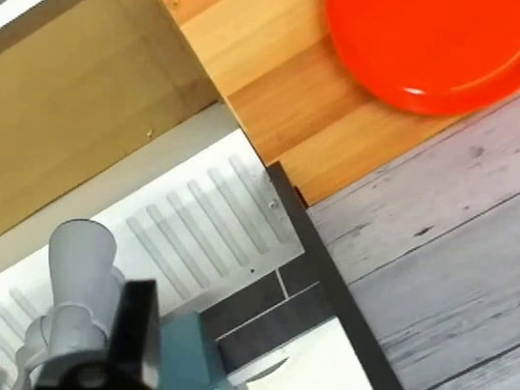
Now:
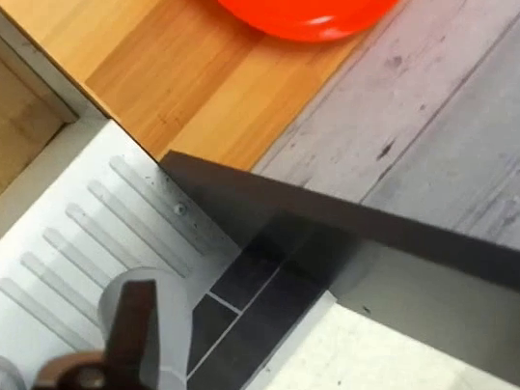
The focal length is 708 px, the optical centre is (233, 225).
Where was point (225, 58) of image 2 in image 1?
[344, 102]
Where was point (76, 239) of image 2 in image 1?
[189, 205]
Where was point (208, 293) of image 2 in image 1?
[276, 270]
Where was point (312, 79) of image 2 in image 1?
[413, 134]
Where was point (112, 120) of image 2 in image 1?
[240, 128]
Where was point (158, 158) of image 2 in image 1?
[267, 164]
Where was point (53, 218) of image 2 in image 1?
[177, 186]
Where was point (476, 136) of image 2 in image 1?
[477, 257]
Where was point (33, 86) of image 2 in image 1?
[201, 67]
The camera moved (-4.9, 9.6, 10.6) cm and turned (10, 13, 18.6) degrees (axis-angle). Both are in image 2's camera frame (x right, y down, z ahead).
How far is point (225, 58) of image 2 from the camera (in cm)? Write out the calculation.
In image 1: (344, 102)
Lens distortion: small
Corrected for the turn = (344, 102) rotated by (-10, -13, -18.6) degrees = (160, 223)
Parallax in y = 223 − 58 = 165 px
Pixels from centre = 223 − 225 = -2 px
Depth = (focal length × move down − pixels from centre × move ahead) / parallax = (708 × 9.6 − (-2) × 10.6) / 165 = (6796.8 − (-21.2)) / 165 = 6818 / 165 = 41.3 cm
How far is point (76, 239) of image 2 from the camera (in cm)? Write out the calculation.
In image 1: (189, 205)
Lens distortion: small
Corrected for the turn = (189, 205) rotated by (-10, -13, -18.6) degrees = (40, 372)
Parallax in y = 372 − 239 = 133 px
Pixels from centre = 372 − 225 = 147 px
Depth = (focal length × move down − pixels from centre × move ahead) / parallax = (708 × 9.6 − 147 × 10.6) / 133 = (6796.8 − 1558.2) / 133 = 5238.6 / 133 = 39.4 cm
